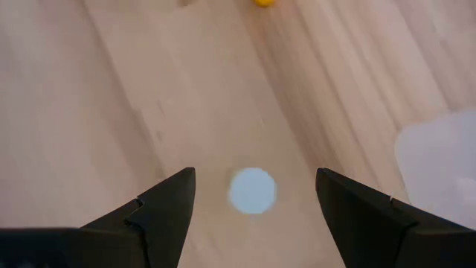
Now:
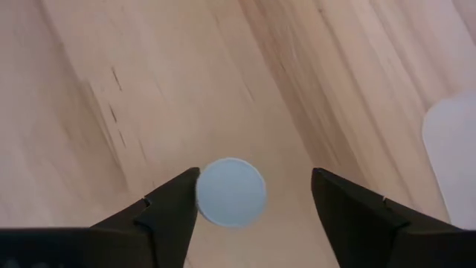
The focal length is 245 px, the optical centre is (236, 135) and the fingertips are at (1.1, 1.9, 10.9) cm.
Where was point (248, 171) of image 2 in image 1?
[264, 177]
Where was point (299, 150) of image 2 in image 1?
[299, 161]
